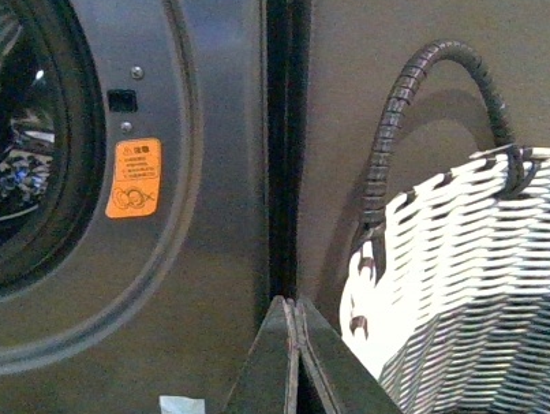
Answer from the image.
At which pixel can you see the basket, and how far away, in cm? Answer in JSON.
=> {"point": [532, 265], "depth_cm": 40}
